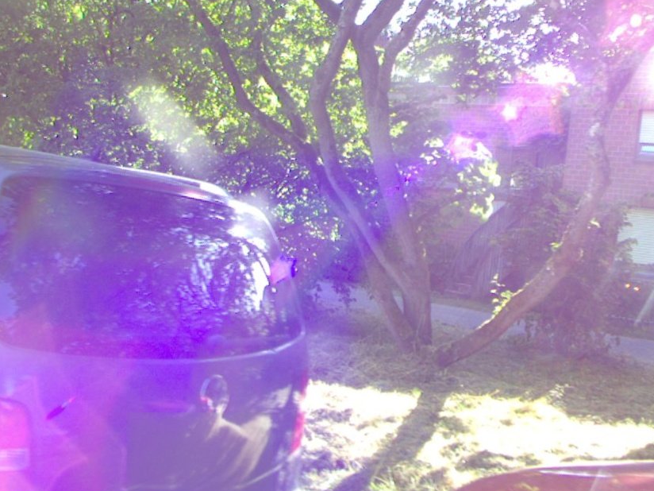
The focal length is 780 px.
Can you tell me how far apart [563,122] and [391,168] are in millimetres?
13784

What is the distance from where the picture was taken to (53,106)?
744 centimetres

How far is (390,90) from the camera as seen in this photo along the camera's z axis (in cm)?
728

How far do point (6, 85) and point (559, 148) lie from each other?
15.6 meters

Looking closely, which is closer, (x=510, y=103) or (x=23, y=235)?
(x=23, y=235)

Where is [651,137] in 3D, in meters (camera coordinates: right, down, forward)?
(7.77, -2.48, 18.49)

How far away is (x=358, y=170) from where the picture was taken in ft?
30.7

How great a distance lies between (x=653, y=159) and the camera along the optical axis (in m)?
18.5

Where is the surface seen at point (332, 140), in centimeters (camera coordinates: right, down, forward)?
(6, -102, 786)

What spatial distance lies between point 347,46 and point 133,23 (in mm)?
2122

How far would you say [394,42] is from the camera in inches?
250

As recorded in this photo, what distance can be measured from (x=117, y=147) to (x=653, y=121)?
48.4 ft

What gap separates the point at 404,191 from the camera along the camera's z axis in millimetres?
7940

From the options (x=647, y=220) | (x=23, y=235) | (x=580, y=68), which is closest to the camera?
(x=23, y=235)

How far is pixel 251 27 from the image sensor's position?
27.4 feet

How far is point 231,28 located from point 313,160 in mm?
1593

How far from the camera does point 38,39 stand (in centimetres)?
838

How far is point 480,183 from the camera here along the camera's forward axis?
1000 cm

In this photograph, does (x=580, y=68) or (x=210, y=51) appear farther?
(x=580, y=68)

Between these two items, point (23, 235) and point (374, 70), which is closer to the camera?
point (23, 235)

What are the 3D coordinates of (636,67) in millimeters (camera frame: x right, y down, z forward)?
(2385, -1314, 5922)

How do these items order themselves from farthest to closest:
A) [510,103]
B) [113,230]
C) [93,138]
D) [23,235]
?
[510,103] > [93,138] > [113,230] > [23,235]

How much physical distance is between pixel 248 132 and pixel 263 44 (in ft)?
6.46
